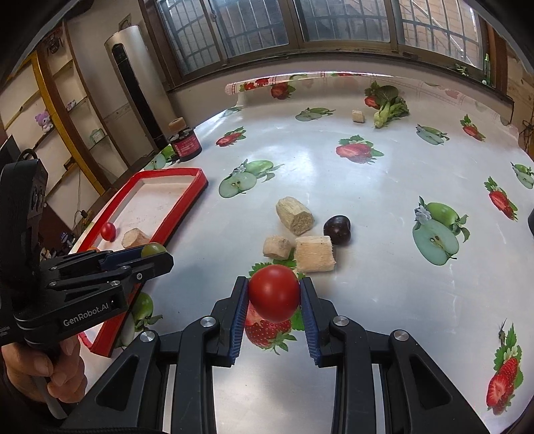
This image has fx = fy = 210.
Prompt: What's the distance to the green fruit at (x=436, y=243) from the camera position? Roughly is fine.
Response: 16 centimetres

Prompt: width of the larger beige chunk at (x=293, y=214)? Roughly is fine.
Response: 3 centimetres

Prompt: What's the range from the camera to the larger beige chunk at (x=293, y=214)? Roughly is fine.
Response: 19 centimetres

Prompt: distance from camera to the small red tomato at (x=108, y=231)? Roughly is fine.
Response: 27 centimetres

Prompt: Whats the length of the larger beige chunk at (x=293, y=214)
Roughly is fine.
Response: 4 centimetres

